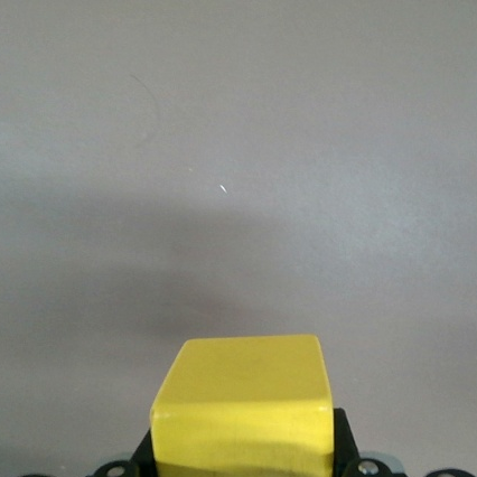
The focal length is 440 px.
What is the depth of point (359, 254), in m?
0.362
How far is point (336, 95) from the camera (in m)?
0.347
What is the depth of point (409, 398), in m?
0.376
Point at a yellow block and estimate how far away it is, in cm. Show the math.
Location: (242, 414)
Endpoints: (152, 440), (331, 435)
Apparent size = sqrt((331 - 152)**2 + (440 - 435)**2) = 179 px
Real size ~ 4.9 cm
Depth = focal length * real size / apparent size = 440 * 4.9 / 179 = 12.0 cm
